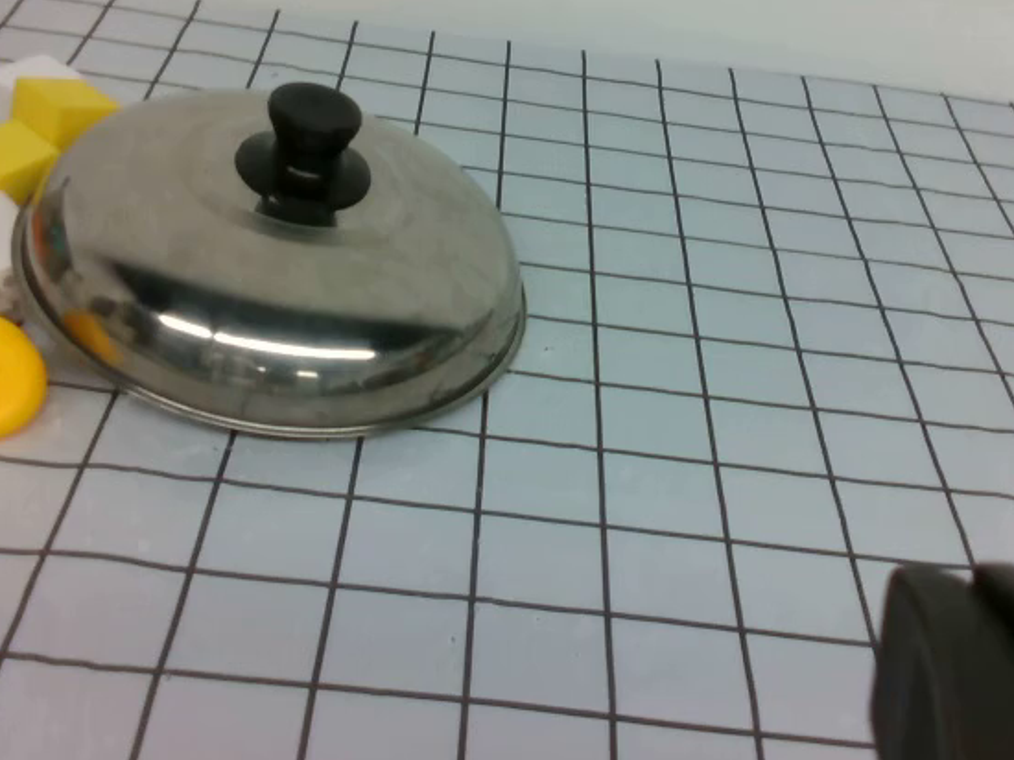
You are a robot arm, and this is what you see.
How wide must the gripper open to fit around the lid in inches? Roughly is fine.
8

